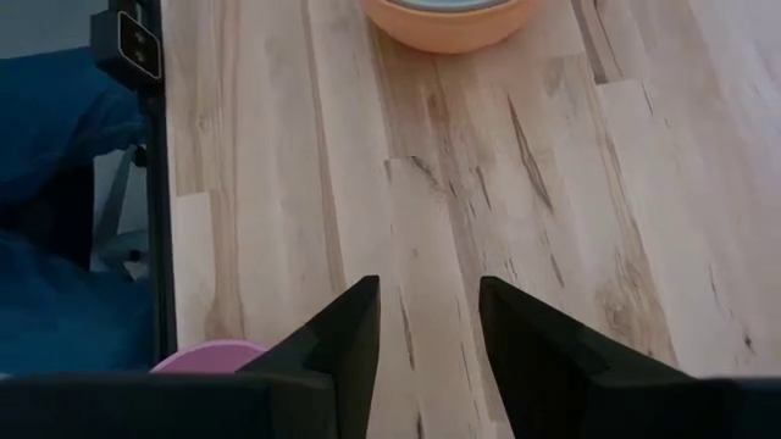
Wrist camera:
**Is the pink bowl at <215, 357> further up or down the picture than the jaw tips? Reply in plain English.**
The pink bowl at <215, 357> is further down in the picture.

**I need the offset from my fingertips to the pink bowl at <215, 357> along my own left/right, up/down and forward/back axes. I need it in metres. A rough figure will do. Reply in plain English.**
0.12 meters left, 0.11 meters down and 0.10 meters forward in the gripper frame.

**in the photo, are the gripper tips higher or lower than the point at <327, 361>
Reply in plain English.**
The gripper tips are higher in the photo.

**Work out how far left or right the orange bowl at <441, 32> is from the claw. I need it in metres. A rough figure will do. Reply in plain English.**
Looks like 0.02 meters right.

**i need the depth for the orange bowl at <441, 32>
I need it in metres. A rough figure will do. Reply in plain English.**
Somewhere near 0.26 meters.

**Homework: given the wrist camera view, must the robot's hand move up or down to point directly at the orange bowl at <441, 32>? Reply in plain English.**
Go up.

